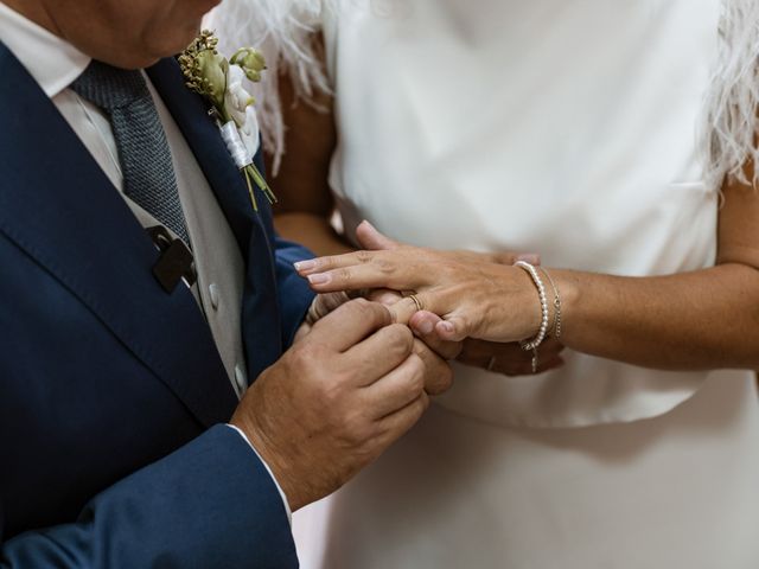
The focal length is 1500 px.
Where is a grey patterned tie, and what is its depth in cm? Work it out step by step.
Location: (135, 141)
Edge pixels: (95, 61), (187, 243)
Size in pixels = sqrt((187 - 95)^2 + (243 - 61)^2) = 204 px
Real size ≈ 14.1 cm
Depth = focal length * real size / size in pixels = 1500 * 14.1 / 204 = 103.7 cm
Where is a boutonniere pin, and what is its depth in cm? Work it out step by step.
Location: (229, 101)
Edge pixels: (205, 30), (272, 203)
Size in pixels = sqrt((272 - 205)^2 + (203 - 30)^2) = 186 px
Real size ≈ 14.2 cm
Depth = focal length * real size / size in pixels = 1500 * 14.2 / 186 = 114.5 cm
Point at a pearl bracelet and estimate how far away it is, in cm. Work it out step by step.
Location: (543, 309)
Edge pixels: (533, 266), (534, 370)
Size in pixels = sqrt((534 - 533)^2 + (370 - 266)^2) = 104 px
Real size ≈ 8.3 cm
Depth = focal length * real size / size in pixels = 1500 * 8.3 / 104 = 119.7 cm
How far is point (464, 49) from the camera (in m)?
1.25
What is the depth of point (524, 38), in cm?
122.7
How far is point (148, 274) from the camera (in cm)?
100.1
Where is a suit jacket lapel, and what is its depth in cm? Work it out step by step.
Location: (233, 210)
Edge pixels: (168, 58), (280, 352)
Size in pixels = sqrt((280 - 168)^2 + (352 - 58)^2) = 315 px
Real size ≈ 23.9 cm
Depth = focal length * real size / size in pixels = 1500 * 23.9 / 315 = 113.8 cm
